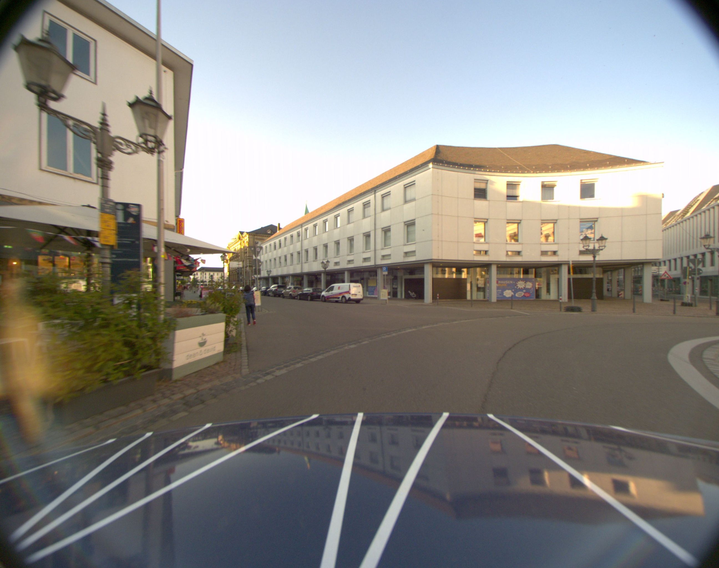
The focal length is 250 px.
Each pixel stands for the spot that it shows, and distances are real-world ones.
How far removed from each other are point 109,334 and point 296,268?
141ft

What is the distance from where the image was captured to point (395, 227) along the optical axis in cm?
2416

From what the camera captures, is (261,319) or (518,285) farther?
(518,285)

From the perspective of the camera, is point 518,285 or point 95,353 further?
point 518,285

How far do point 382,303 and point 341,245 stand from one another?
39.4 feet

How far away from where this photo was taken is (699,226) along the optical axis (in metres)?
39.3

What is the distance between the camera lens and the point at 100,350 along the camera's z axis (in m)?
2.81

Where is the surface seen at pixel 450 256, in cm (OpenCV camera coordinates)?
(759, -258, 2136)

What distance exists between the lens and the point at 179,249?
5.83 metres

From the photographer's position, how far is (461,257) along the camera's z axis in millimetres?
21690

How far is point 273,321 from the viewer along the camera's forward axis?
39.2 feet

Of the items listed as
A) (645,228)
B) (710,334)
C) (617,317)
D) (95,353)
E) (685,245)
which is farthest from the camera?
(685,245)

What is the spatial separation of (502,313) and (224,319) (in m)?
14.4

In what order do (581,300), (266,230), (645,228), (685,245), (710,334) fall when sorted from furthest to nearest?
(266,230)
(685,245)
(581,300)
(645,228)
(710,334)

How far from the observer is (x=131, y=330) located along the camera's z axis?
3.38 m

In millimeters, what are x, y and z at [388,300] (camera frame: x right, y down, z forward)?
(2965, 1435, 27005)

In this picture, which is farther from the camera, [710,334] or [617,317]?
[617,317]

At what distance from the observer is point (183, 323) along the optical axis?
4.13 metres

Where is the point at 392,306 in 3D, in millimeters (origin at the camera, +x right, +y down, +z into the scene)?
(2460, 1566, 19828)

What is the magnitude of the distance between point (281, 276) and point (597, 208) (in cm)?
4832

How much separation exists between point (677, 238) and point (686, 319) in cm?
5385

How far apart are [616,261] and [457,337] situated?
23.9 m

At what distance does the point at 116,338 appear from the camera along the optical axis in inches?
121
